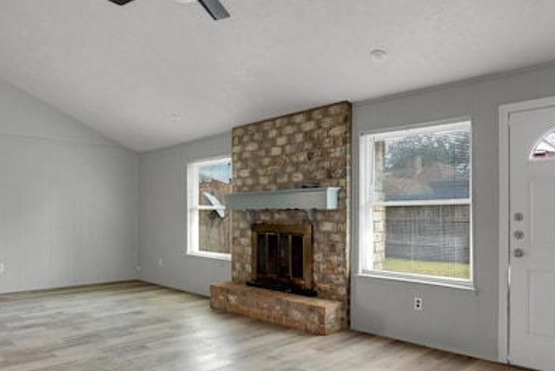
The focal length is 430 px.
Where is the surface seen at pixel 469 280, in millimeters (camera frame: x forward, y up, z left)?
(4089, -855, -1690)

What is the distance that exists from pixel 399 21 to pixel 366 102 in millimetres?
1246

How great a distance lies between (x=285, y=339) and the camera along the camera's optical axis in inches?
167

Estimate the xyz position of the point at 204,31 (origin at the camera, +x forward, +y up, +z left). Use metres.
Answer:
(4.09, 1.43, 0.70)

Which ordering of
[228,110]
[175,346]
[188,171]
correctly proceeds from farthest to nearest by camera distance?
[188,171] > [228,110] > [175,346]

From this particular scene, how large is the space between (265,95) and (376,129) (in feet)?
4.17

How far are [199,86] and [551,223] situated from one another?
3647mm

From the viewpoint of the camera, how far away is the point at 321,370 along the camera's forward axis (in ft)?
11.3

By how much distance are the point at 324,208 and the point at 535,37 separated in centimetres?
223

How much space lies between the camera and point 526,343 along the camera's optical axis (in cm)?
373

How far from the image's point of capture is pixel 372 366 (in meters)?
3.60

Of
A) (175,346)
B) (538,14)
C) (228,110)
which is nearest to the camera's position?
(538,14)

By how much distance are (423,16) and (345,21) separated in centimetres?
57

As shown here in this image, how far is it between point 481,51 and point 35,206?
6.10m

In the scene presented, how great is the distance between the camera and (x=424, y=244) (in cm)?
444

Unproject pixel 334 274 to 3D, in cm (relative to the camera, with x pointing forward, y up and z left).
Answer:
(479, -98, -60)

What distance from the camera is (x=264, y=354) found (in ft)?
12.3

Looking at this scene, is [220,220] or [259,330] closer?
[259,330]

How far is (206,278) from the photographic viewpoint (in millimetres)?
6393

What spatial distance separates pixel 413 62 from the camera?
4.01m

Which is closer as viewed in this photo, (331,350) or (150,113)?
(331,350)

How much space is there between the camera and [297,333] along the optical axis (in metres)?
4.46

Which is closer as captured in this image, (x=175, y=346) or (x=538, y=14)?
(x=538, y=14)
